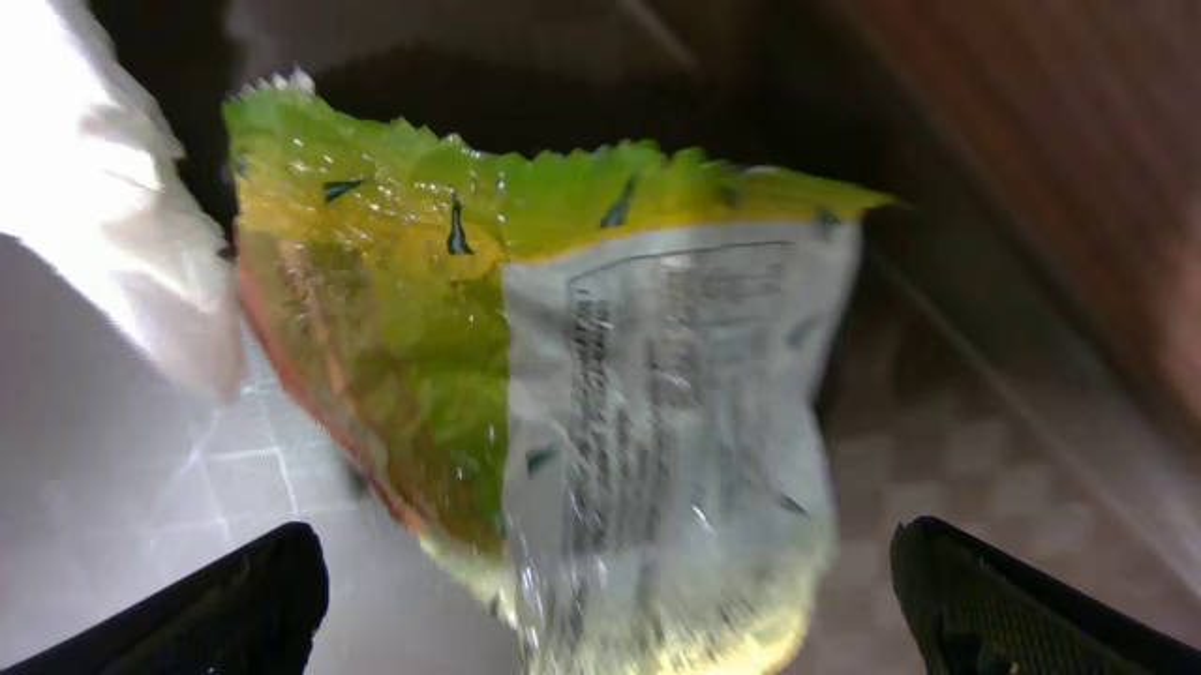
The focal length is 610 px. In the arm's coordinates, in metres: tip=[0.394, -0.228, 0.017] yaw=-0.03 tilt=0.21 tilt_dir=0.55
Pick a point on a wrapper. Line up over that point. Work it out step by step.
Wrapper: at (545, 321)
Where the gripper would land: (580, 483)
Offset right in the picture ≈ -0.008 m
Offset up in the picture ≈ 0.043 m
Picture right, in the arm's axes = (cos(yaw), sin(yaw)) = (cos(-0.03), sin(-0.03)) = (1.000, -0.030)
Picture up, in the arm's axes = (-sin(yaw), cos(yaw)) = (0.030, 1.000)
Move = offset right × picture right + offset up × picture up = -0.008 × (1.000, -0.030) + 0.043 × (0.030, 1.000) = (-0.007, 0.043) m
Target = tip + move = (0.394, -0.228) + (-0.007, 0.043) = (0.387, -0.185) m
Distance to move = √((-0.007)² + 0.043²) = 0.044 m
Lined up already (within 0.02 m)? 0.044 ≥ 0.02, so no
